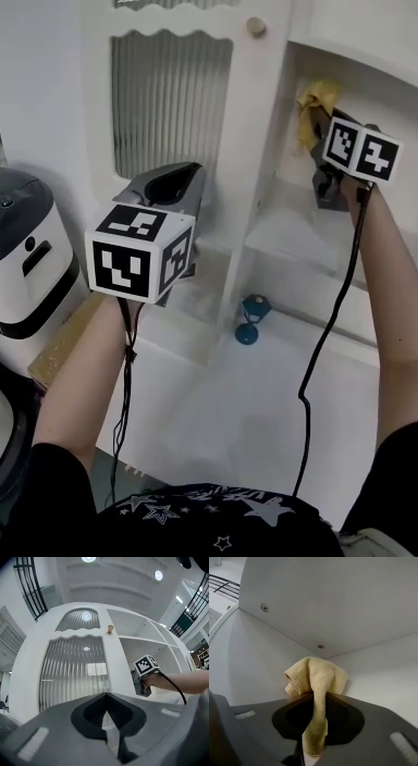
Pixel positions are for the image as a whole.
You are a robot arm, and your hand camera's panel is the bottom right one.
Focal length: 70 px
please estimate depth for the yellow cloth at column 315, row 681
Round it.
0.10 metres

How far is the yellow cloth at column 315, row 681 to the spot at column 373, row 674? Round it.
0.11 metres

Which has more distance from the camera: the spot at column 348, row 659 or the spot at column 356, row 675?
the spot at column 348, row 659

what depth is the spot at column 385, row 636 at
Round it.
0.08 metres

